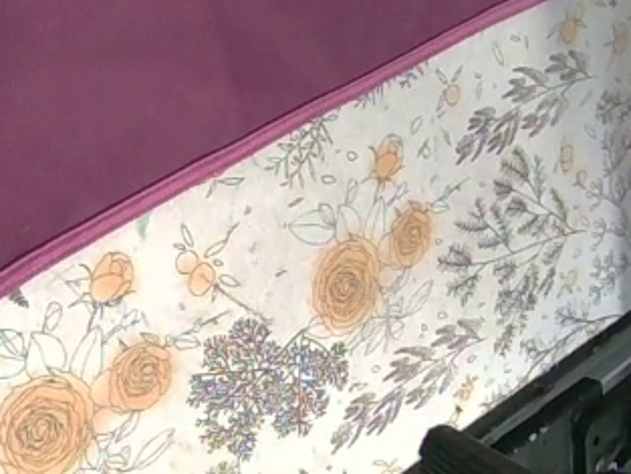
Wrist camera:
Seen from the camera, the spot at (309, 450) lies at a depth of 37.8 centimetres.
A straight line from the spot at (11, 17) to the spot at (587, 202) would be 33.9 centimetres long.
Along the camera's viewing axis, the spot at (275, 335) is 35.3 centimetres out.
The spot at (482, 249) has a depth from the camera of 43.9 centimetres.
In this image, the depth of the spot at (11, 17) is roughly 25.7 centimetres.
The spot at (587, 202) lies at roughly 49.7 centimetres from the camera.
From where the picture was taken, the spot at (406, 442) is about 42.3 centimetres away.
